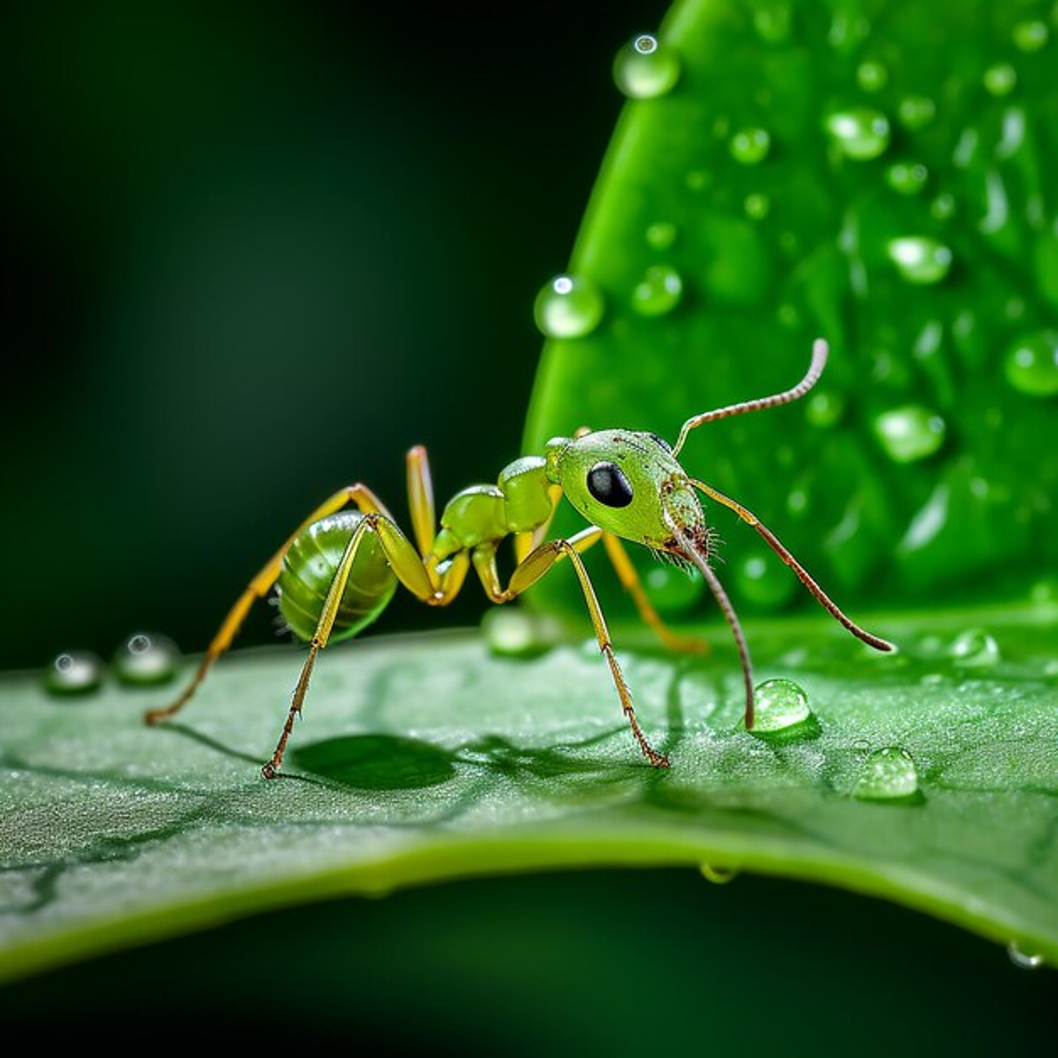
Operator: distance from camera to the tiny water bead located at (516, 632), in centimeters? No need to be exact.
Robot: 4
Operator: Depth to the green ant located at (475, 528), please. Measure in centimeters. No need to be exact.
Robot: 4
